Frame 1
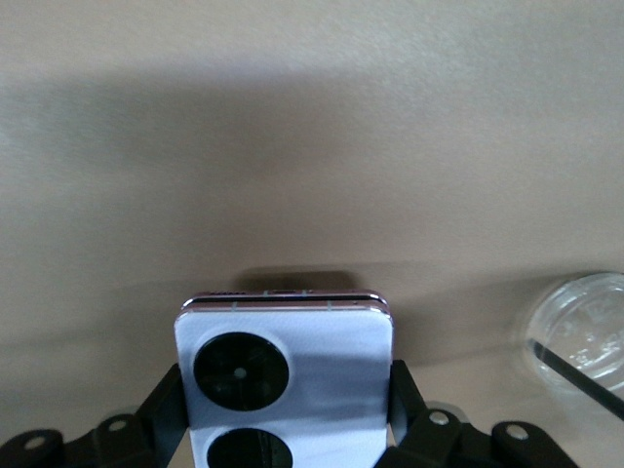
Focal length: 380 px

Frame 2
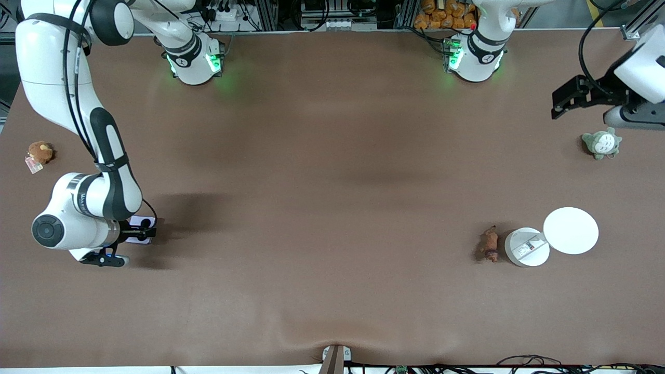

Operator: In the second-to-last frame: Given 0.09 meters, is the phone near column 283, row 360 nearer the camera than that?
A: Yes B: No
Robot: B
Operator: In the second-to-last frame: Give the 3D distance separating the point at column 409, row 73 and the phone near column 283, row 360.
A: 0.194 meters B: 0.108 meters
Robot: B
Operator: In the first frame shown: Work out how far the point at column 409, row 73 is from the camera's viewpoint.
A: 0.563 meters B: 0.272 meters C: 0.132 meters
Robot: C
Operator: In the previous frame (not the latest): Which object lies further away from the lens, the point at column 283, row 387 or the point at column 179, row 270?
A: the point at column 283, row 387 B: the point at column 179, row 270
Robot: B
